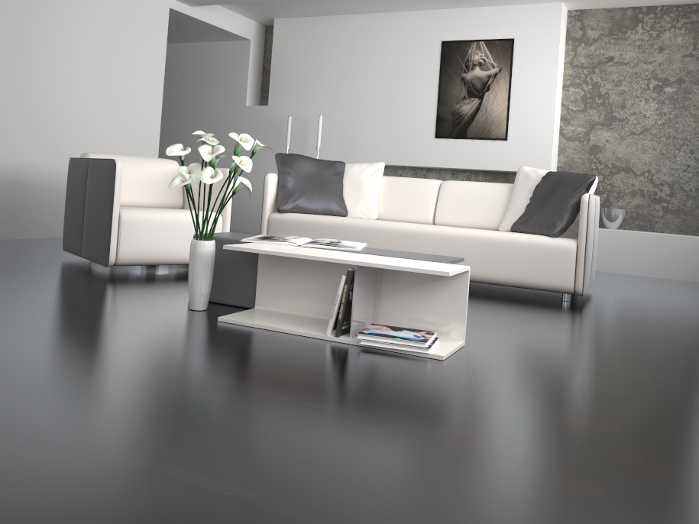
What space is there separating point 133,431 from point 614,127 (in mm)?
5813

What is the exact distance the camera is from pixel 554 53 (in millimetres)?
6197

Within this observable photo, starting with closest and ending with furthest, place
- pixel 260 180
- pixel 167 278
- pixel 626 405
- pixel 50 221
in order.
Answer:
1. pixel 626 405
2. pixel 167 278
3. pixel 50 221
4. pixel 260 180

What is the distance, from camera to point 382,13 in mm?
6955

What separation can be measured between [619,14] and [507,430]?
5634 mm

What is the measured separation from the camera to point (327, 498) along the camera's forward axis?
52.3 inches

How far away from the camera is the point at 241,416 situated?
1.73 meters

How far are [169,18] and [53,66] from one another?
1896mm

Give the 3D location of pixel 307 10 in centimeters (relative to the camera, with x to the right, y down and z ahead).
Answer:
(-46, -273, 707)

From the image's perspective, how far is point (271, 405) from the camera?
6.02ft

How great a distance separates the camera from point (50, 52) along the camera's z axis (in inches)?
211

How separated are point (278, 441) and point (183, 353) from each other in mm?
815

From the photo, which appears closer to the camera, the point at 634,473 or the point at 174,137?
the point at 634,473

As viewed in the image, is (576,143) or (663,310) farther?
(576,143)

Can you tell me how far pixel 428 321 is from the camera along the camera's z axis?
2.75 metres

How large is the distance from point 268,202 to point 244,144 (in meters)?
2.00

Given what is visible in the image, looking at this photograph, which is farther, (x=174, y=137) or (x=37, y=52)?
(x=174, y=137)

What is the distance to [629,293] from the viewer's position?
15.4 ft

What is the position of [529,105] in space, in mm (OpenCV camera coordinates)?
(1738, -1499, 6339)

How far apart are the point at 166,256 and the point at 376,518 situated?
2.99m

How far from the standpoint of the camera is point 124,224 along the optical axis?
3.82m

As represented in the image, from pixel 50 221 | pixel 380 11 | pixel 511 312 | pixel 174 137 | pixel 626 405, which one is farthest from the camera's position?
pixel 174 137

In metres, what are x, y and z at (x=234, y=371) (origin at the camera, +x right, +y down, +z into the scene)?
(-0.35, 0.33, 2.12)
